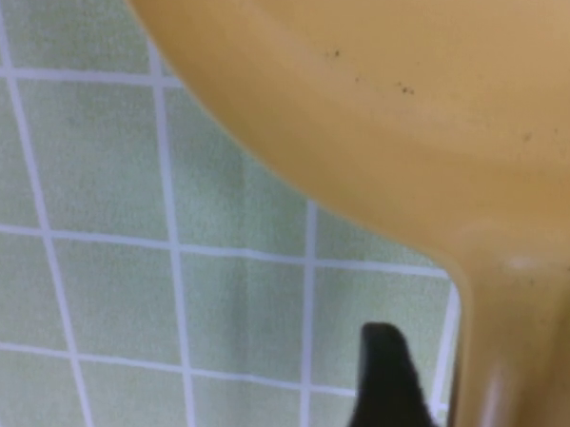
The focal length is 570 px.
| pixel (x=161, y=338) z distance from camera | 22 cm |
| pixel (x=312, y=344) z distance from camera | 20 cm |
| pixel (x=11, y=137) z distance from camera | 19 cm |
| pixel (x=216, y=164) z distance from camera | 18 cm |
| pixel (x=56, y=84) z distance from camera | 18 cm |
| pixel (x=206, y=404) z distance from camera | 23 cm |
